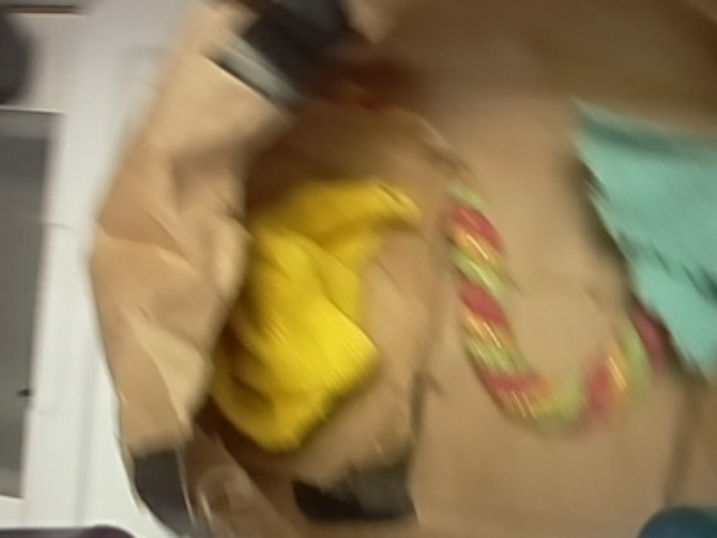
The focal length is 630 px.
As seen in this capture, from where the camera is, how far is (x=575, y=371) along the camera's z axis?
0.796 feet

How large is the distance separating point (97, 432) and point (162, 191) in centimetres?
15.3

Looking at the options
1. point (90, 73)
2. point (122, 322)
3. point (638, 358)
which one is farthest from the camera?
point (90, 73)

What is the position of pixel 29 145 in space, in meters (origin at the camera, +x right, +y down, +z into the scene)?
(-0.164, -0.062, 0.319)

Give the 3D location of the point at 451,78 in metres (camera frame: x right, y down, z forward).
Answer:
(0.037, -0.077, 0.261)

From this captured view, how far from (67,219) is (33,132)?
6.1 cm

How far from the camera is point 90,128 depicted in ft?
0.94

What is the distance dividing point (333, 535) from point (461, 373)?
0.08m

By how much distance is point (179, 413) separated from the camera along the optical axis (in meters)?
0.14

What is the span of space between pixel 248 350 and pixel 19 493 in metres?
0.17

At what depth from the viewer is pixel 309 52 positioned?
0.17 metres

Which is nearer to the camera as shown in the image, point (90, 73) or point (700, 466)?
point (700, 466)

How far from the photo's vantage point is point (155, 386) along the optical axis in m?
0.15

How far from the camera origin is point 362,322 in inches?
10.05

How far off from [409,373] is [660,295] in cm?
9.6

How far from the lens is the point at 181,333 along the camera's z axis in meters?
0.15

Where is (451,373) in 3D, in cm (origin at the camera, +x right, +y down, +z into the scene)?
(3.7, 4.1, 24.9)

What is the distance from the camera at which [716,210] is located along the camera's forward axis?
20.9cm

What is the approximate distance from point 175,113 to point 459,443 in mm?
162

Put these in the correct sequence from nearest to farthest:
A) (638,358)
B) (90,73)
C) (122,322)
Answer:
(122,322) < (638,358) < (90,73)

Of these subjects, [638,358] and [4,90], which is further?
[4,90]

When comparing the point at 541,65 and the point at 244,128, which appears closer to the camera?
the point at 244,128

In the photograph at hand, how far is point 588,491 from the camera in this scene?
0.777 ft
